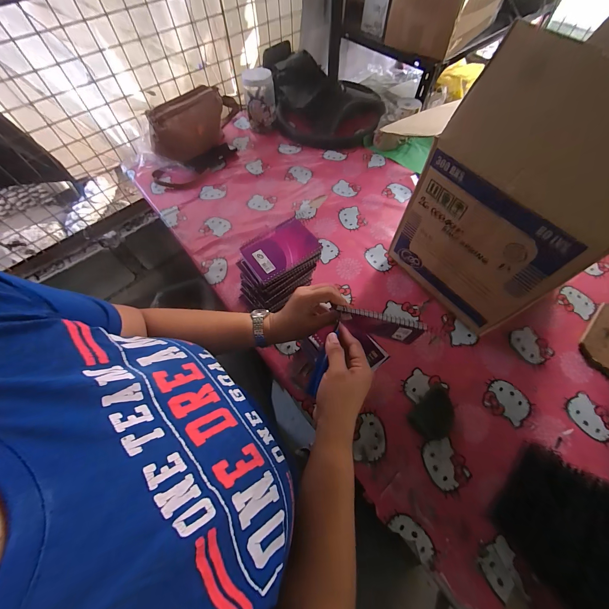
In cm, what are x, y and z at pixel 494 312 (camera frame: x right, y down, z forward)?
(35.9, 1.5, 50.2)

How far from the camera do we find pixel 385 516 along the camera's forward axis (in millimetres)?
434

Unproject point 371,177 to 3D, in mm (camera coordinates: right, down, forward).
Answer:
(207, -392, 826)

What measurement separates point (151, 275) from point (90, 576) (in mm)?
1238

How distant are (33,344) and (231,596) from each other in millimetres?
219

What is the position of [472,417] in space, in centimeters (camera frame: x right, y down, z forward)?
(31.2, 21.1, 49.7)

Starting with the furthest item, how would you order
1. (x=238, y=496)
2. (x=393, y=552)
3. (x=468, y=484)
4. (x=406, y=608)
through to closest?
(x=393, y=552), (x=406, y=608), (x=468, y=484), (x=238, y=496)

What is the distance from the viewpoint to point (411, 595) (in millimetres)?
953

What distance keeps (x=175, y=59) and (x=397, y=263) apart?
0.931m

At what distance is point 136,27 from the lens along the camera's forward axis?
0.728 metres

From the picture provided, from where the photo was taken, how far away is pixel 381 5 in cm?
87.3

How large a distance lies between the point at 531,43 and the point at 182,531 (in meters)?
0.599

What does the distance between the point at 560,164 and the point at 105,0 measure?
1037 mm

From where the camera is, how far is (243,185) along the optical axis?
0.802 m

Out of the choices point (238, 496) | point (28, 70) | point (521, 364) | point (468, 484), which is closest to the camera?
point (238, 496)

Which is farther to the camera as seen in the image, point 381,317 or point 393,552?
point 393,552

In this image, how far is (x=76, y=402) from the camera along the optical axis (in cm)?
19.1

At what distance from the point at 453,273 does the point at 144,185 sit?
2.962 ft

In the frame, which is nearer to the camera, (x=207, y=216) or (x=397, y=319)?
(x=397, y=319)

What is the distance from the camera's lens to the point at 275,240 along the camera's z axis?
497 millimetres

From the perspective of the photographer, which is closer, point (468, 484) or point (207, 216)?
point (468, 484)

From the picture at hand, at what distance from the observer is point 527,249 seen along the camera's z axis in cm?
40.0

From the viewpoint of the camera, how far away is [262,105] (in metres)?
0.876
